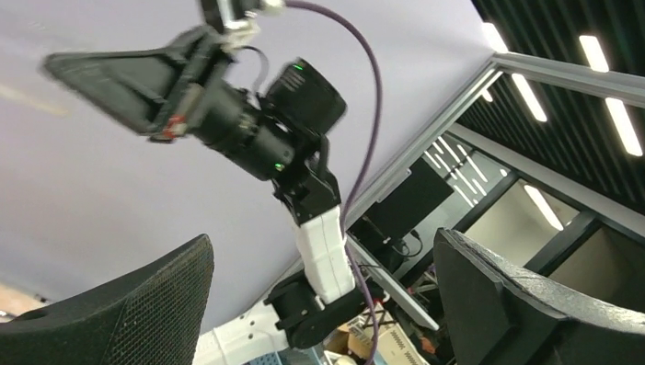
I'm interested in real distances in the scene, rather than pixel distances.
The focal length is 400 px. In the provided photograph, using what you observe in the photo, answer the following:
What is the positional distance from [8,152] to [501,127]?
14.664ft

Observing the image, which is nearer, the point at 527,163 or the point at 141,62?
the point at 141,62

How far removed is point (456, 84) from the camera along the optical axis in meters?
0.837

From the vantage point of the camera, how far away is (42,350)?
0.057 meters

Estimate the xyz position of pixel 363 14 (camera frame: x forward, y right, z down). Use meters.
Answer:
(0.716, 0.074, -0.303)

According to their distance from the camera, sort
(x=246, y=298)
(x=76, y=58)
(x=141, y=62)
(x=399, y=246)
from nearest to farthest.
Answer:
(x=76, y=58), (x=141, y=62), (x=246, y=298), (x=399, y=246)

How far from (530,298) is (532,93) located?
380.4cm

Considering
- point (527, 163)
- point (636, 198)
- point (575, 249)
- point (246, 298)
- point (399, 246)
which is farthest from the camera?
point (527, 163)

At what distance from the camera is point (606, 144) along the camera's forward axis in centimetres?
307.3

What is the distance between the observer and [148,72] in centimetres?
30.8

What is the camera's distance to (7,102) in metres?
0.621

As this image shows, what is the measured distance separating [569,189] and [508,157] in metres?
0.717

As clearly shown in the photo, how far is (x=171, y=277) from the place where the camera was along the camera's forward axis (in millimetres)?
104

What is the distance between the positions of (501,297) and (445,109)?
81.0 cm

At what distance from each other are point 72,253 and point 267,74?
0.497 metres

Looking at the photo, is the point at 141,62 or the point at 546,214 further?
the point at 546,214

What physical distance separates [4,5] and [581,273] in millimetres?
4374

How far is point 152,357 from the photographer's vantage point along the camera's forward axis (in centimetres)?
9.2

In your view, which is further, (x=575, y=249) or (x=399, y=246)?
(x=575, y=249)

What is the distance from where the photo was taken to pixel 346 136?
2.672ft

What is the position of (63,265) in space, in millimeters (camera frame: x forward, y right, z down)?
(752, -492, 157)

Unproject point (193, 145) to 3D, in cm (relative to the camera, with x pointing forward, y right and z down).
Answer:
(73.1, -23.6, -6.7)

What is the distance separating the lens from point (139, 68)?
30.4 centimetres
